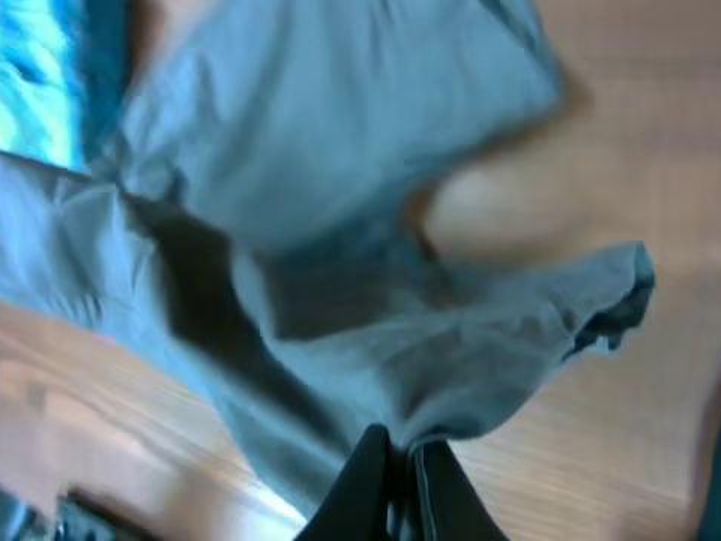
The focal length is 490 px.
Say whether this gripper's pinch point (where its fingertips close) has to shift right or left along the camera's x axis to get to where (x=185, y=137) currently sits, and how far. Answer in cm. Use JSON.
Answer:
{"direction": "left", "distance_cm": 18.4}

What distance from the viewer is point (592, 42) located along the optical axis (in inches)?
12.56

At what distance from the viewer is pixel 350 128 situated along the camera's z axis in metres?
0.412

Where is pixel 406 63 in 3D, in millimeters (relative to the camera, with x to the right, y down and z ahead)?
(37, -163, 381)

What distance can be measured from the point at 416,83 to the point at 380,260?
14.3 cm

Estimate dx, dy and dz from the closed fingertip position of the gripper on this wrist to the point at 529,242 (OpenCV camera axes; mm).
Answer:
(116, -55, 253)

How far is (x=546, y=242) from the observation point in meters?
0.341

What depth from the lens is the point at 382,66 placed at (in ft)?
1.285

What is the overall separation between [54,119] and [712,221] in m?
0.622

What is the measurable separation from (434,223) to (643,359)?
7.03 inches

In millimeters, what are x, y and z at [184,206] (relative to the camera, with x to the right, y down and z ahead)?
(-178, -65, 511)

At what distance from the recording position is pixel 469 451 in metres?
0.379

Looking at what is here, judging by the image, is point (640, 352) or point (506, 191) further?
point (506, 191)

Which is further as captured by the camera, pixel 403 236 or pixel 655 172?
pixel 403 236

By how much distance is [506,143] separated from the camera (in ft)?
1.155

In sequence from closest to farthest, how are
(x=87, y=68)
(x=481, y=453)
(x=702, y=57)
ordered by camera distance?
1. (x=702, y=57)
2. (x=481, y=453)
3. (x=87, y=68)

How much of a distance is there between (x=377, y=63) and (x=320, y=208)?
0.421 ft

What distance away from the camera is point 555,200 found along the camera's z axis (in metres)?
0.337

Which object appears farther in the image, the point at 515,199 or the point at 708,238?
the point at 515,199

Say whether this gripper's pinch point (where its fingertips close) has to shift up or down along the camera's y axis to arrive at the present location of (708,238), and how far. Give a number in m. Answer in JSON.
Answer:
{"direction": "up", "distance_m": 0.055}

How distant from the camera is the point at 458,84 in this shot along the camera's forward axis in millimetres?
360

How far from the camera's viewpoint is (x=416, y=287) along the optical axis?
14.82 inches

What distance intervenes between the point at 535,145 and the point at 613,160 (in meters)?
0.054

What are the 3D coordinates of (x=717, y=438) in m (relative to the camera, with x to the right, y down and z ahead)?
(0.224, 0.106, 0.287)

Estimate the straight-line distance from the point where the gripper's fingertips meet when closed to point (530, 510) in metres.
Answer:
0.325

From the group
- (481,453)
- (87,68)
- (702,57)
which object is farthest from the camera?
(87,68)

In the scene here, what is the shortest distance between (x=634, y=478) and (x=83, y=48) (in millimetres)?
621
